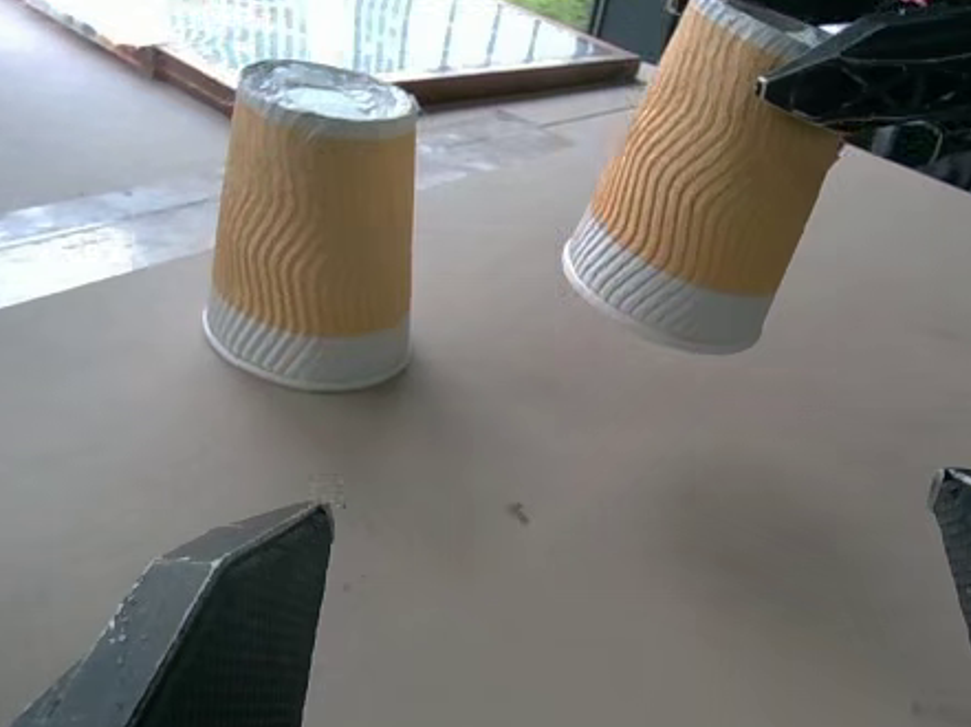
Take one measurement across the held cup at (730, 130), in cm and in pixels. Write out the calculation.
Physical span ≈ 9.2 cm
Opposite edges: (643, 333), (780, 16)
Span in the image = √((780 − 643)² + (333 − 16)²) = 345 px
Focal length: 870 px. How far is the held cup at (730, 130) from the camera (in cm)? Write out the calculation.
Distance from the camera = focal length × physical span / span in the image = 870 × 9.2 / 345 = 23.2 cm
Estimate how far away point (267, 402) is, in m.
0.269
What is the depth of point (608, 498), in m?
0.269
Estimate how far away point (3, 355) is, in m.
0.255
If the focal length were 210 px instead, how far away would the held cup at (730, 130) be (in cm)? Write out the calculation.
Distance from the camera = focal length × physical span / span in the image = 210 × 9.2 / 345 = 5.6 cm
